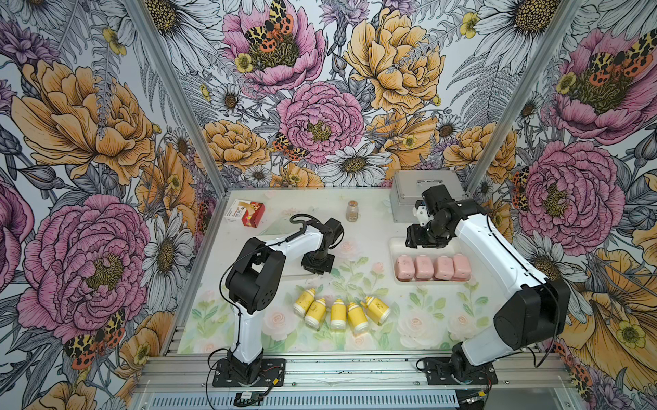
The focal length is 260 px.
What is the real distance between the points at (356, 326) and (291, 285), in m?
0.28
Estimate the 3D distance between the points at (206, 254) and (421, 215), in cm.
83.2
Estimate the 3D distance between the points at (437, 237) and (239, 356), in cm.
58.2
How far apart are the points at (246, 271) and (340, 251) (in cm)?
52.7
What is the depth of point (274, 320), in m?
0.85
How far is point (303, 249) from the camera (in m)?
0.65
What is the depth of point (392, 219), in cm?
112.1
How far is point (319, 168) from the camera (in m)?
1.19
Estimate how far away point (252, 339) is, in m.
0.62
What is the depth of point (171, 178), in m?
0.89
